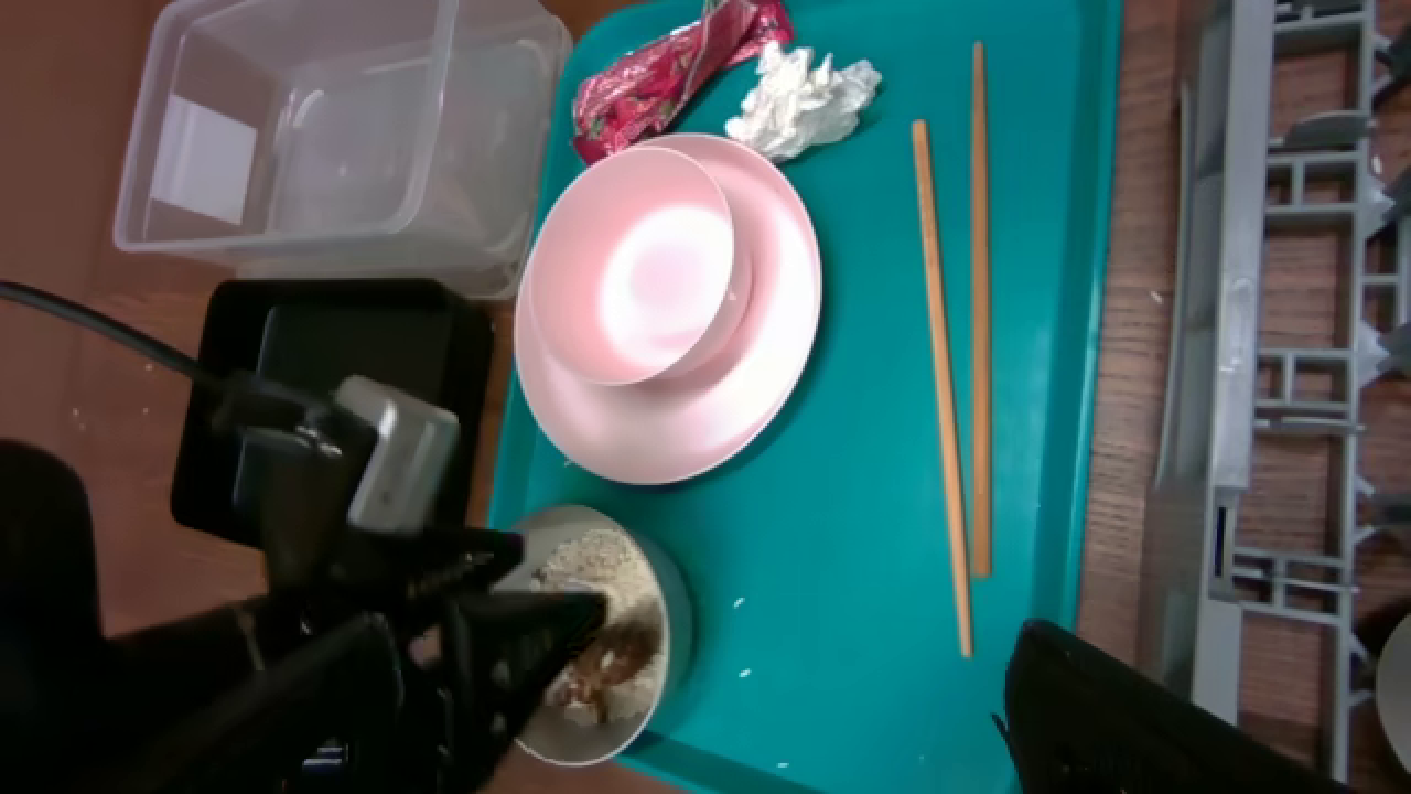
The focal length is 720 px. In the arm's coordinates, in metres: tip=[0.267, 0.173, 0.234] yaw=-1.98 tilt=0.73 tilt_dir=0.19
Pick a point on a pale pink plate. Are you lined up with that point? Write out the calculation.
Pale pink plate: at (653, 431)
Going straight down, the gripper lands at: (953, 556)
Gap right in the picture ≈ -0.147 m
Gap up in the picture ≈ 0.060 m
Picture right, in the arm's axes = (cos(yaw), sin(yaw)) = (cos(-1.98), sin(-1.98)) = (-0.398, -0.917)
Picture up, in the arm's axes = (-sin(yaw), cos(yaw)) = (0.917, -0.398)
Move = gap right × picture right + gap up × picture up = -0.147 × (-0.398, -0.917) + 0.060 × (0.917, -0.398) = (0.114, 0.111) m
Goal = tip + move = (0.267, 0.173) + (0.114, 0.111) = (0.381, 0.284) m
Distance to move = √(0.114² + 0.111²) = 0.159 m
Lined up (within 0.02 m)? 0.159 ≥ 0.02, so no
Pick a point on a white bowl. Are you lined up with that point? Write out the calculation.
White bowl: at (565, 742)
Going straight down, the gripper lands at: (953, 556)
Gap right in the picture ≈ -0.180 m
Gap up in the picture ≈ -0.093 m
Picture right, in the arm's axes = (cos(yaw), sin(yaw)) = (cos(-1.98), sin(-1.98)) = (-0.398, -0.917)
Picture up, in the arm's axes = (-sin(yaw), cos(yaw)) = (0.917, -0.398)
Move = gap right × picture right + gap up × picture up = -0.180 × (-0.398, -0.917) + (-0.093) × (0.917, -0.398) = (-0.014, 0.202) m
Goal = tip + move = (0.267, 0.173) + (-0.014, 0.202) = (0.253, 0.375) m
Distance to move = √((-0.014)² + 0.202²) = 0.202 m
Lined up (within 0.02 m)? 0.202 ≥ 0.02, so no
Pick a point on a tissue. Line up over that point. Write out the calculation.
Tissue: at (801, 109)
Going straight down, the gripper lands at: (953, 556)
Gap right in the picture ≈ -0.057 m
Gap up in the picture ≈ 0.209 m
Picture right, in the arm's axes = (cos(yaw), sin(yaw)) = (cos(-1.98), sin(-1.98)) = (-0.398, -0.917)
Picture up, in the arm's axes = (-sin(yaw), cos(yaw)) = (0.917, -0.398)
Move = gap right × picture right + gap up × picture up = -0.057 × (-0.398, -0.917) + 0.209 × (0.917, -0.398) = (0.214, -0.031) m
Goal = tip + move = (0.267, 0.173) + (0.214, -0.031) = (0.481, 0.142) m
Distance to move = √(0.214² + (-0.031)²) = 0.216 m
Lined up already (within 0.02 m)? 0.216 ≥ 0.02, so no
